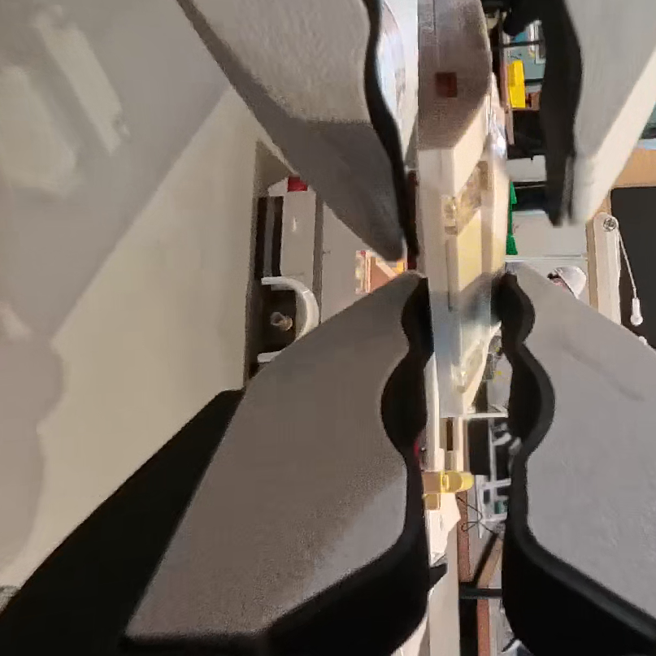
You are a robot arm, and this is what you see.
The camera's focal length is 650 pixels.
Point 3,414 has a depth from the camera of 15 centimeters.
Seen from the camera, of point 636,549 and point 303,163 the further one is point 303,163.
The actual distance between point 32,232 and point 238,649 is close to 12 centimeters.
Along the camera's viewing axis, point 284,395 is 10 centimeters out.
Measured from the camera, the closer of point 238,649 and point 384,423 is point 238,649.
The camera is separated from point 32,232 by 16 centimeters.
